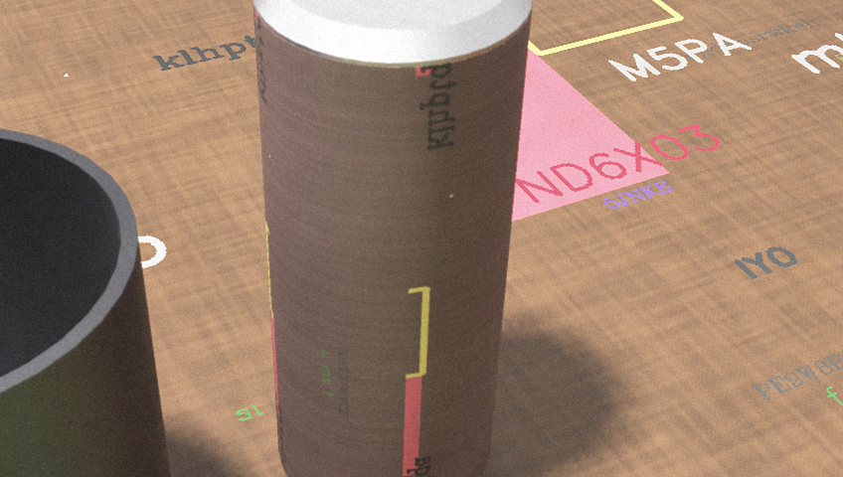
Estimate the real-world distance between the surface at (337, 263) and the surface at (281, 162).
2.3 cm
i need the depth for the surface at (334, 82)
a: 52.8 cm
b: 22.9 cm
c: 34.8 cm
d: 15.1 cm
b
Estimate the camera's range to the surface at (252, 183).
a: 73.7 cm
b: 41.4 cm
b
How far back from the lens is the surface at (337, 263)?
a: 43.7 cm
b: 25.5 cm
b
Give me the depth of the surface at (287, 186).
a: 55.9 cm
b: 37.5 cm
c: 16.9 cm
d: 25.2 cm
d
What is the distance between the camera and the surface at (281, 162)?
a: 25.0 cm
b: 50.8 cm
c: 103.4 cm
a
